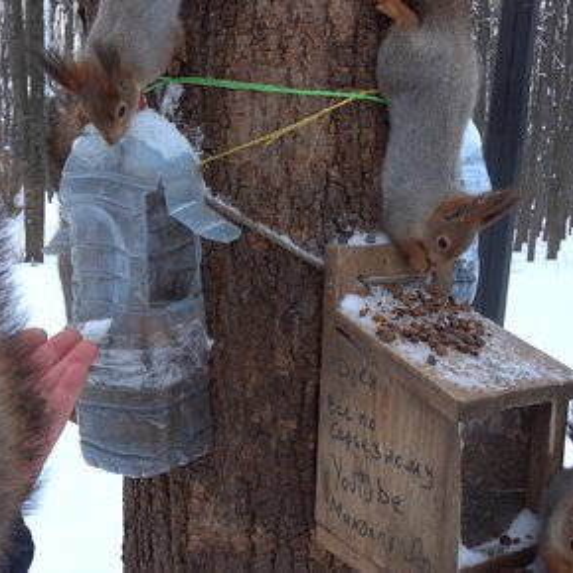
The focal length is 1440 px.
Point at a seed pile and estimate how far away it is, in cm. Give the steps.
Position in the image: (425, 321)
Edge pixels: (364, 307), (483, 336)
Size in the image = √((483 - 364)² + (336 - 307)²) = 122 px
True size ≈ 9.0 cm
Depth = focal length · true size / size in the image = 1440 · 9.0 / 122 = 106.2 cm
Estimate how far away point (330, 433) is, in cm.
108.0
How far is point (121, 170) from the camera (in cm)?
105.5
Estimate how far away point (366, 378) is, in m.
1.044
